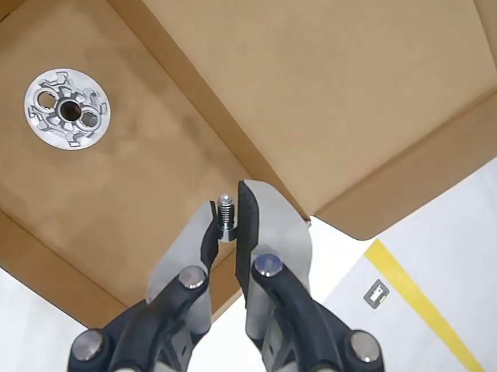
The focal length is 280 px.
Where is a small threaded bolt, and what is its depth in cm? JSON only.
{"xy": [224, 216], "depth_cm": 11.6}
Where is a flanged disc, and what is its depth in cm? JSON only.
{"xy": [67, 109], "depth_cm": 19.9}
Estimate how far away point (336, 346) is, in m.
0.07
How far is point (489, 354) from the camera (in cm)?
155.9
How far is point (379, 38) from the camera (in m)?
0.21
